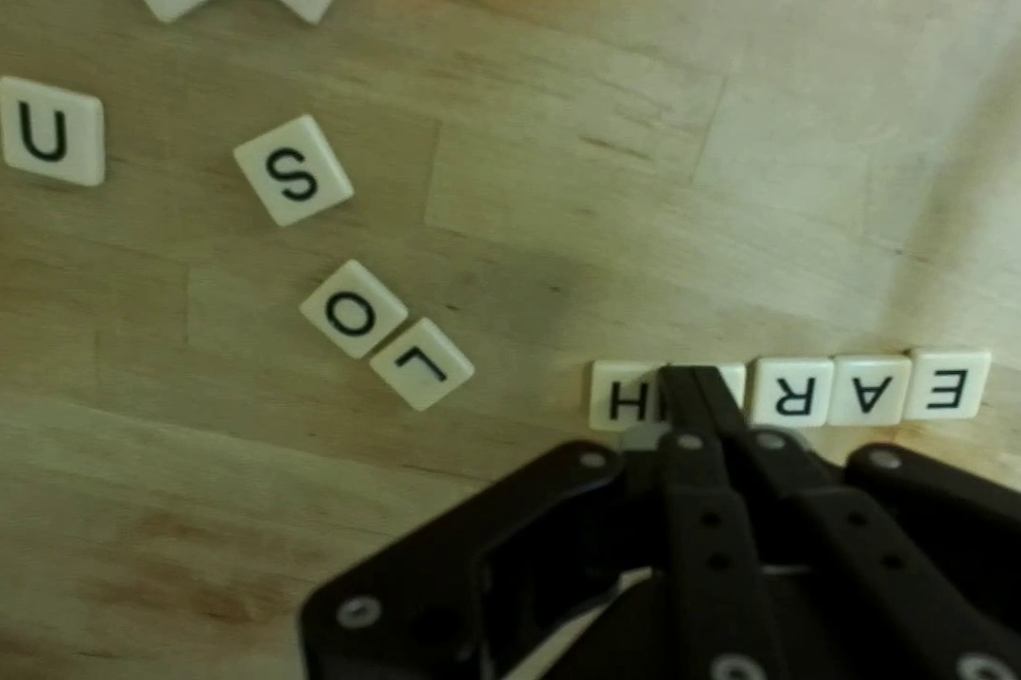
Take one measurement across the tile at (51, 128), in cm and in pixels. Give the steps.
Physical span ≈ 1.9 cm
Edge pixels: (40, 174), (62, 89)
Apparent span = √((62 − 40)² + (174 − 89)²) = 88 px
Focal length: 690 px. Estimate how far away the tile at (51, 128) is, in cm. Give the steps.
Depth = focal length × physical span ÷ apparent span = 690 × 1.9 ÷ 88 = 14.9 cm
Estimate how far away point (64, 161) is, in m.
0.147
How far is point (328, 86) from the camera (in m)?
0.144
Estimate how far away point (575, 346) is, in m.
0.171
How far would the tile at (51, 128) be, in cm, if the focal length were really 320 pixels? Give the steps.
Depth = focal length × physical span ÷ apparent span = 320 × 1.9 ÷ 88 = 6.9 cm
